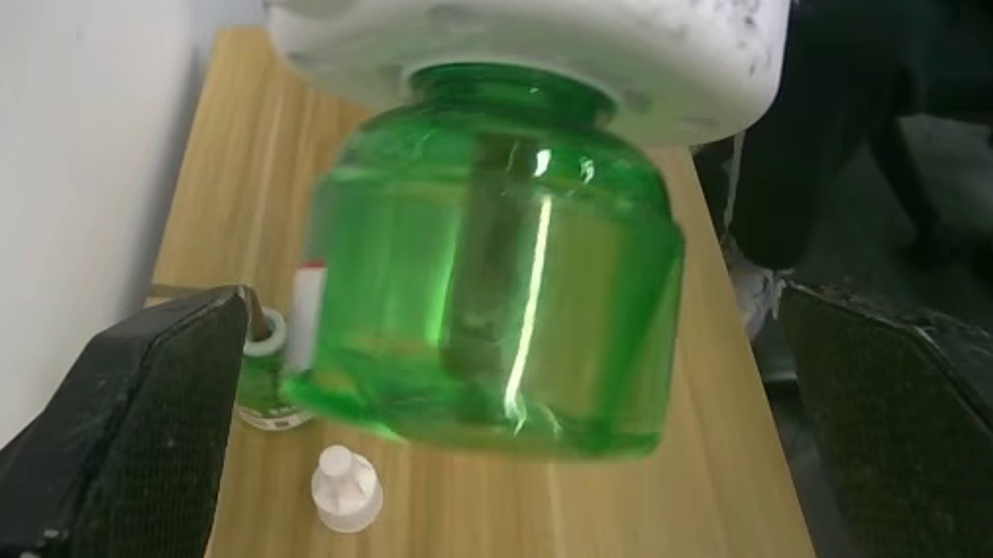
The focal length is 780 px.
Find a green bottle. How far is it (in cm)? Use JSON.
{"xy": [485, 303], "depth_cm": 8.4}
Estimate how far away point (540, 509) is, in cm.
29.2
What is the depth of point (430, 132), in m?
0.085
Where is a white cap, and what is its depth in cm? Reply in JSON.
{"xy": [346, 484], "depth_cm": 29.2}
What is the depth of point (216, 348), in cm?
9.1
